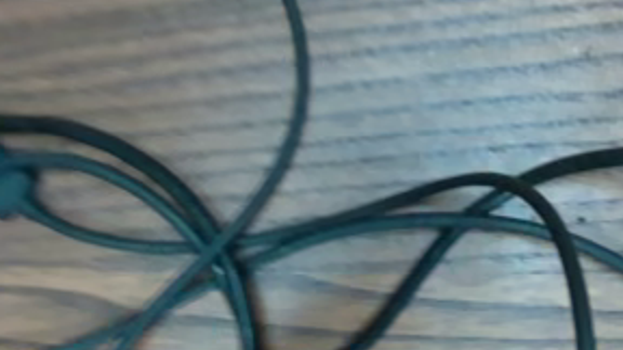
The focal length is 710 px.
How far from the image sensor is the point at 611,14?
0.197 m

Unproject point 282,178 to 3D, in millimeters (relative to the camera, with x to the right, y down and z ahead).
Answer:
(-7, 1, 202)

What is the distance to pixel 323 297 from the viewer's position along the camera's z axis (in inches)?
7.75

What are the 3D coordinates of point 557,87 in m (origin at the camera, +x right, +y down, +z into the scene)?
(0.070, -0.025, 0.196)

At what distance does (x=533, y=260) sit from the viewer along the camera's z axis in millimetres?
191

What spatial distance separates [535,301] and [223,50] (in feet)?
0.370

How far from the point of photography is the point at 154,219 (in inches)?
8.07

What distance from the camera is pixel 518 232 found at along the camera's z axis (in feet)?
0.625

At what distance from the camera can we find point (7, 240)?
209 mm

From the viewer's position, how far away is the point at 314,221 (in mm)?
199

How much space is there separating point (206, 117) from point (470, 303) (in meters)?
0.091

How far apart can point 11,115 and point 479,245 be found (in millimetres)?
135

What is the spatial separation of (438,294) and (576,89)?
0.071 m

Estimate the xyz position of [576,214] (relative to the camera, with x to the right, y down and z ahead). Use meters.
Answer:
(0.075, 0.011, 0.191)

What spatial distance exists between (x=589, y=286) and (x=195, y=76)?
4.96 inches

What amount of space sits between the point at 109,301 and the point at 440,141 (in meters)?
0.103

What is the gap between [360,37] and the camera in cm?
20.4

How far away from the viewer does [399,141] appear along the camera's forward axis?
0.200 metres
